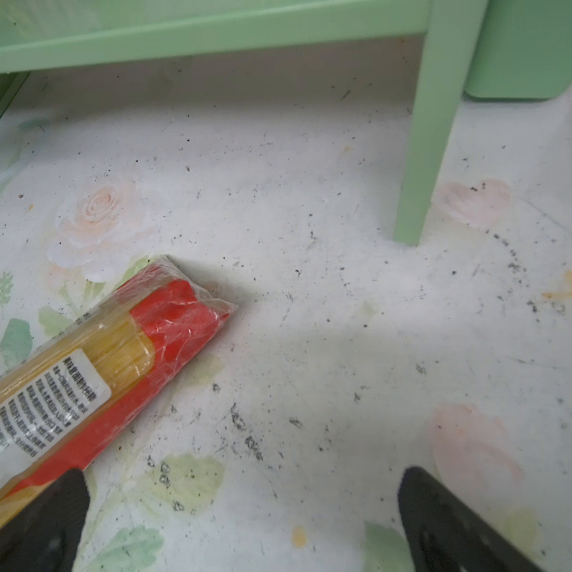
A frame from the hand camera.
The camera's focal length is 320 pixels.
offset from gripper axis to the small green bin at (537, 49) (mm; use signs: + is right and up) ... [155, 122]
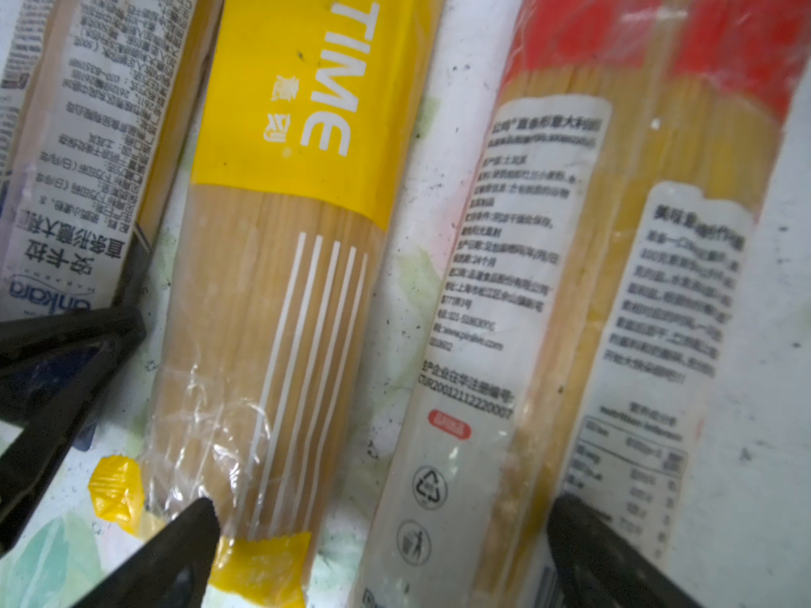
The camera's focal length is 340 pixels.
offset from gripper axis to the red-ended bag at (591, 264) (mm; count right and up as positive) ... [58, 59]
